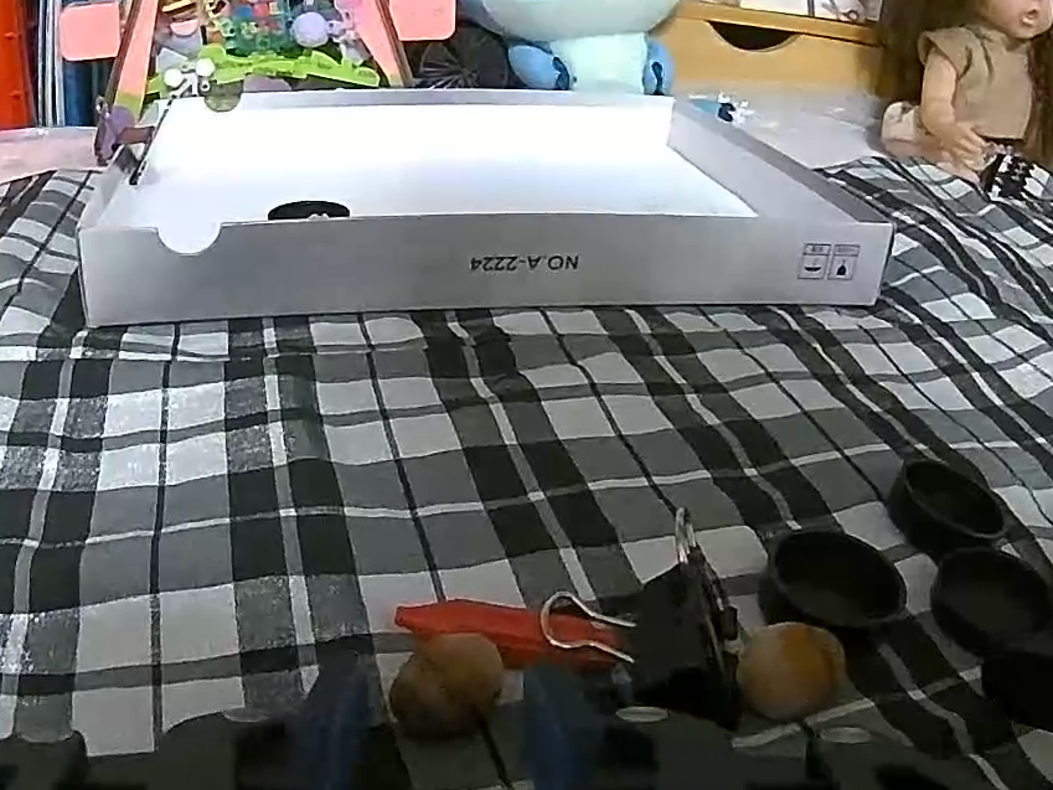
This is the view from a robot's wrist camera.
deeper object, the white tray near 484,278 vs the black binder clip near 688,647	The white tray
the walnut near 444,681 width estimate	0.021m
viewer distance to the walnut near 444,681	0.166m
